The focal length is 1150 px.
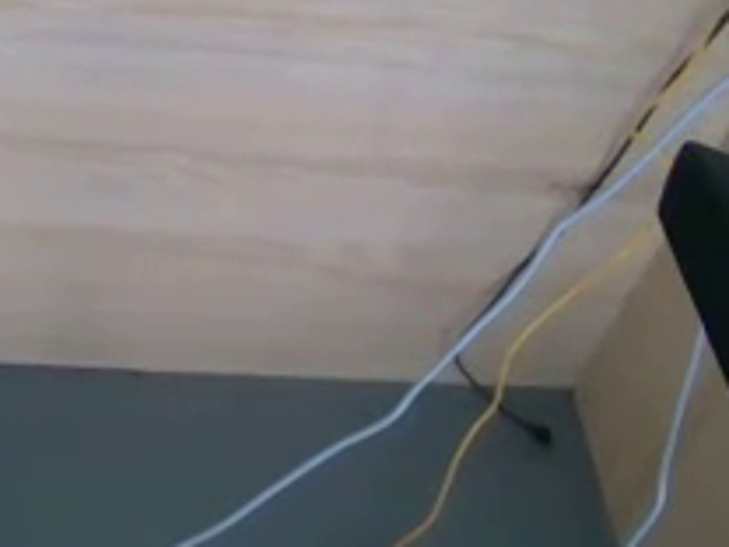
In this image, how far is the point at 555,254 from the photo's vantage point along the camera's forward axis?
1.15 m

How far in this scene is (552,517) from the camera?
1.21m

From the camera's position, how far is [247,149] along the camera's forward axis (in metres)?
0.99

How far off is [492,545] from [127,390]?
0.38m

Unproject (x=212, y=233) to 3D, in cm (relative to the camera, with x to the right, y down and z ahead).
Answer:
(-13.9, -3.5, 106.2)

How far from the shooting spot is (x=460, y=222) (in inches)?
43.45

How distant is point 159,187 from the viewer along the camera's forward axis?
39.69 inches

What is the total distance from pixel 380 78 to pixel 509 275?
0.951ft

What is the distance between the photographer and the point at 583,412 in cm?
128.4

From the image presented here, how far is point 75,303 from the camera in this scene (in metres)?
1.10

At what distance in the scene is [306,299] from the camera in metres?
1.15

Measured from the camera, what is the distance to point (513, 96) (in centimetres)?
100.0

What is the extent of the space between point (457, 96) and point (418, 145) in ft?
0.19

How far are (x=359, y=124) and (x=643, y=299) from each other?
35.9 cm

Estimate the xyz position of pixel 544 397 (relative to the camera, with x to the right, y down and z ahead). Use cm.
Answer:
(18.0, 13.0, 129.0)

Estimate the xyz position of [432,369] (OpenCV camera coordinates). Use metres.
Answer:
(0.065, 0.100, 1.253)
